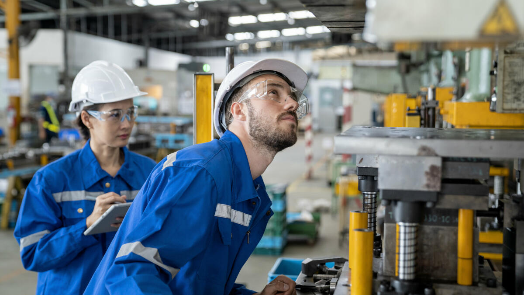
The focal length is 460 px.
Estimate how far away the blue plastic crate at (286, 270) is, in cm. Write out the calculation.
Edges: (269, 271), (300, 271)
True size ≈ 20.1 cm
Apparent size = 300 − 269 = 31 px
Depth = focal length × true size ÷ apparent size = 460 × 20.1 ÷ 31 = 298.3 cm
